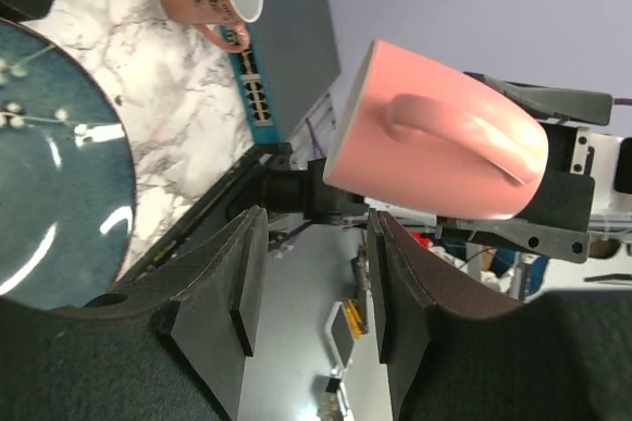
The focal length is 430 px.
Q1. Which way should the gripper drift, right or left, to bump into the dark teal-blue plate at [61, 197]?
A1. left

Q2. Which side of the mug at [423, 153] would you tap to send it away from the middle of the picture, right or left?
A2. left

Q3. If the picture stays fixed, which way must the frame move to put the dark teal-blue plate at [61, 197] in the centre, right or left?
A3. left

